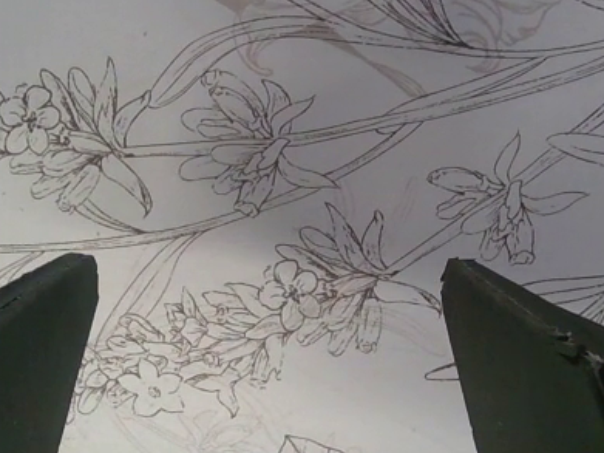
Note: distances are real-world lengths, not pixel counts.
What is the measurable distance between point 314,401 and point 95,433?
0.075 m

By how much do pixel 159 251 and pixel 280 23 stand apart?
81mm

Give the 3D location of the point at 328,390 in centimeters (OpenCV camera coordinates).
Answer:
(0.8, 5.2, 19.8)

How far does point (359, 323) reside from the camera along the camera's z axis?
0.194 m

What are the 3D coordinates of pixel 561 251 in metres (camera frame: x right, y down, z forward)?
(0.079, 0.007, 0.188)

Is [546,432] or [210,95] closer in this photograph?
[546,432]

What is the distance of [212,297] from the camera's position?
196 mm

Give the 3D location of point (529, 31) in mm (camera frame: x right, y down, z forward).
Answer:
(67, -58, 179)

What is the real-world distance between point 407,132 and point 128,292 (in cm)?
10.3

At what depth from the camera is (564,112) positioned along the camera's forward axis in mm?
182

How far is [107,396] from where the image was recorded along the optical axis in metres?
0.203

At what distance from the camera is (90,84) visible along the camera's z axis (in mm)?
189

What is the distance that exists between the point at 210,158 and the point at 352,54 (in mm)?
54

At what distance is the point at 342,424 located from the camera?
0.199 metres

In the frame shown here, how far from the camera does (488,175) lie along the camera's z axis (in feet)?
0.609

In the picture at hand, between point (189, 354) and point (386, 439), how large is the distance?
0.228ft

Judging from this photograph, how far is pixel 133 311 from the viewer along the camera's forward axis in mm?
198

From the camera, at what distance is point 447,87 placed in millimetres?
183

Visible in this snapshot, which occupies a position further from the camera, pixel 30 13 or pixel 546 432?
pixel 30 13

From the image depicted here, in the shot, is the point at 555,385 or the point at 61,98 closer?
the point at 555,385

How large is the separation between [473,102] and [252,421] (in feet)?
0.403
